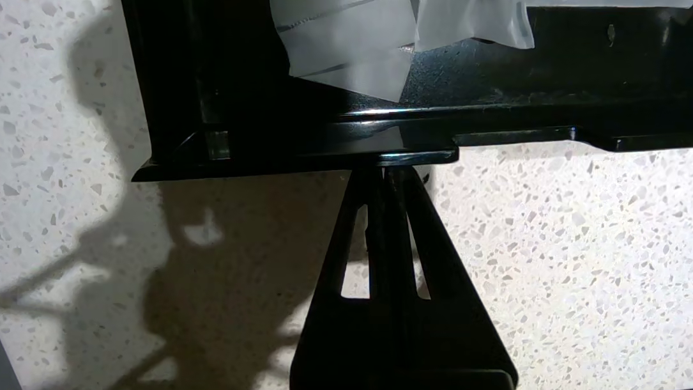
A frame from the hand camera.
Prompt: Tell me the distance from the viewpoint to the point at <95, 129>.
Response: 15.3cm

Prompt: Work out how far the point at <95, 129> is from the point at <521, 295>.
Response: 19.5cm

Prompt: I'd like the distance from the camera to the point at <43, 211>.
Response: 16.2cm

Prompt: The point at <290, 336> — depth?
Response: 19.3cm

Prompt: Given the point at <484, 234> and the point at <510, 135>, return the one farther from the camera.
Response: the point at <484, 234>

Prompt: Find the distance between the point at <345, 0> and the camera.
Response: 12.9cm

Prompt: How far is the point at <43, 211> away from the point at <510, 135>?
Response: 17.7cm

